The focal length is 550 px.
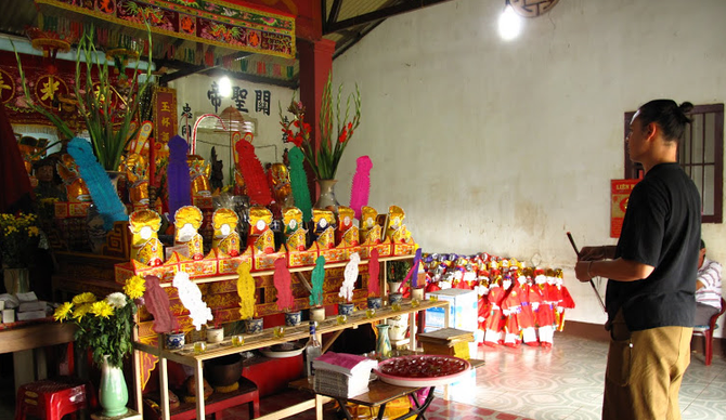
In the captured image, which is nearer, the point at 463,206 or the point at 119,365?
the point at 119,365

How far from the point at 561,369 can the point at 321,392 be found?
9.78 ft

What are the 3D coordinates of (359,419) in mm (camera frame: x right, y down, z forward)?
(-24, 1303, 3426)

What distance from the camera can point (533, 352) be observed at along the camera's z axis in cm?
545

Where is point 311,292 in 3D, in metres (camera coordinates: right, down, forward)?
(-0.31, 0.50, 3.29)

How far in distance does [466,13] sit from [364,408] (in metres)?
5.72

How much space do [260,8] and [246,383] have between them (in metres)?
3.24

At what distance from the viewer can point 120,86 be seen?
537 centimetres

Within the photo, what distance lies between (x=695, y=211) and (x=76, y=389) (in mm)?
2813

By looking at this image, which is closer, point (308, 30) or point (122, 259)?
point (122, 259)

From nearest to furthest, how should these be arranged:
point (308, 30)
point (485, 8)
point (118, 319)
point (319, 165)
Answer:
point (118, 319) → point (319, 165) → point (308, 30) → point (485, 8)

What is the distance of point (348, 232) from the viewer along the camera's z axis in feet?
12.2

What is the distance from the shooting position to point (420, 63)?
7980 mm

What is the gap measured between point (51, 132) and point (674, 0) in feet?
25.4

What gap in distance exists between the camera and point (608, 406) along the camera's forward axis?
6.87ft

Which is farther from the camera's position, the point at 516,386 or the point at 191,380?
the point at 516,386

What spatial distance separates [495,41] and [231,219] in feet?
17.2

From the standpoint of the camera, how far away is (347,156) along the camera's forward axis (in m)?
9.27

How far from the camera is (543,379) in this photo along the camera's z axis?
456cm

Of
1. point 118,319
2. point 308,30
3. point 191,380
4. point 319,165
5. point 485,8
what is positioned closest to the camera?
point 118,319

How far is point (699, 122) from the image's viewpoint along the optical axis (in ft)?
18.3

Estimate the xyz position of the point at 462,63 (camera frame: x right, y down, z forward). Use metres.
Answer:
(1.34, -1.99, 7.46)

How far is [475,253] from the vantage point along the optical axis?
7340mm
